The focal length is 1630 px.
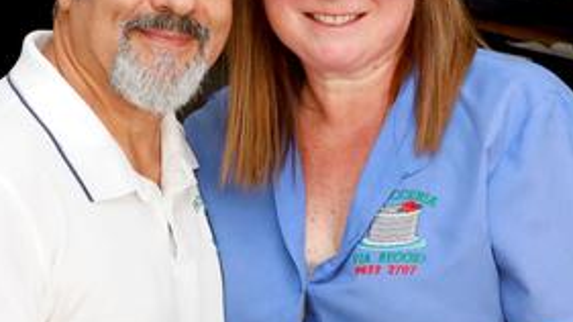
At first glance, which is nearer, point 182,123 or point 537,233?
point 537,233

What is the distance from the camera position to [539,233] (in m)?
1.90

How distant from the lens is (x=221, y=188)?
2.08 metres

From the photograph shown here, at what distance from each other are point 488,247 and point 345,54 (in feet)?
0.94

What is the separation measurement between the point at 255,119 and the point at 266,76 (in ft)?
0.20

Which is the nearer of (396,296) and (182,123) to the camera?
(396,296)

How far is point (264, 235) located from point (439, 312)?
0.82 feet

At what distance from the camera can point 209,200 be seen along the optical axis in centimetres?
208

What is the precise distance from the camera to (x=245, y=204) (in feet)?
6.76

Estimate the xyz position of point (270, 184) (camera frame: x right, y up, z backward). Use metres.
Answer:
(-0.02, -0.03, -2.06)

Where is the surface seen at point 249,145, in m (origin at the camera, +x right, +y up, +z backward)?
(-0.05, 0.02, -2.07)

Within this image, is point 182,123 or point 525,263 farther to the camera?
point 182,123

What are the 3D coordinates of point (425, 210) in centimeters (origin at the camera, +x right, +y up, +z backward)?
(17, -6, -195)

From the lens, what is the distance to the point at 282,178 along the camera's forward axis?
2.05m

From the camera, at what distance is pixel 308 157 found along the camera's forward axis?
209 cm

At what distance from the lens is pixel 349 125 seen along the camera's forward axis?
2.08 meters

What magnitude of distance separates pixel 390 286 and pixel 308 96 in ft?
1.02

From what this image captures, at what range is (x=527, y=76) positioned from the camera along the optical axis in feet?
6.51

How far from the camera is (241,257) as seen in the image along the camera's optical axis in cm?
201

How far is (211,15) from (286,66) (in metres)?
0.29

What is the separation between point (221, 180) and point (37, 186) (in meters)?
0.40
